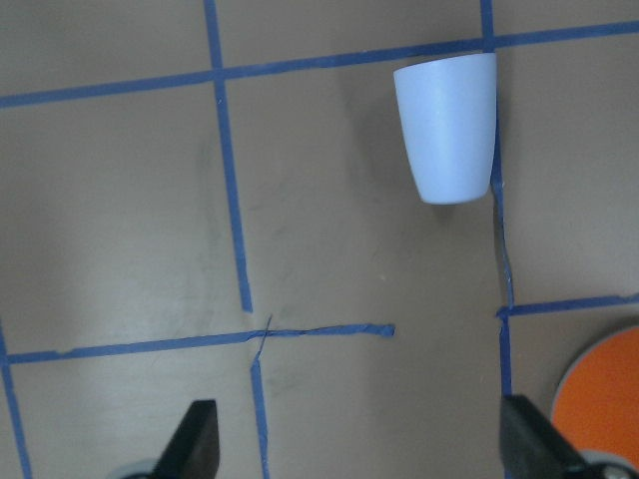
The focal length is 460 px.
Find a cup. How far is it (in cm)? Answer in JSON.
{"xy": [446, 97], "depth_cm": 34.1}
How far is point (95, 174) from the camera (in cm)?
42.1
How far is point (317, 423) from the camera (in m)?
0.45
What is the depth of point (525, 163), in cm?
41.3
